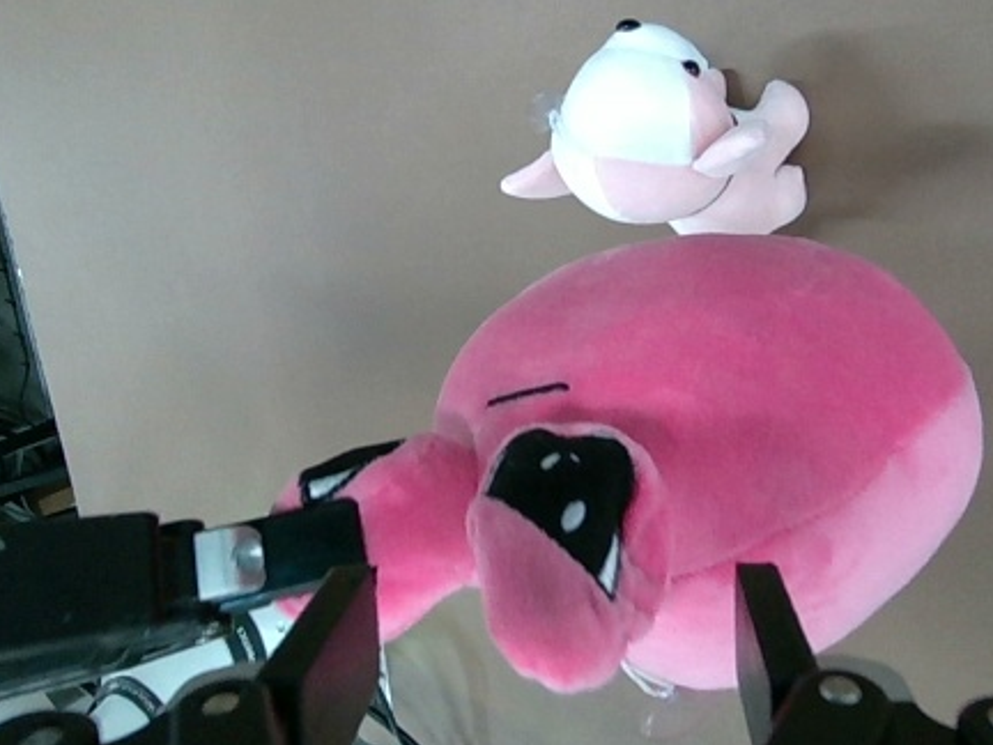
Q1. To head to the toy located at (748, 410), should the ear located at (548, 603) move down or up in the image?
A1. up

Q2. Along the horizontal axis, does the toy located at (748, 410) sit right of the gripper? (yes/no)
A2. Yes.

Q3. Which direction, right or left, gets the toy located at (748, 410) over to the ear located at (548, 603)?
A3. left

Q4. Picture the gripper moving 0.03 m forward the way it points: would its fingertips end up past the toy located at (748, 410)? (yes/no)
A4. No.

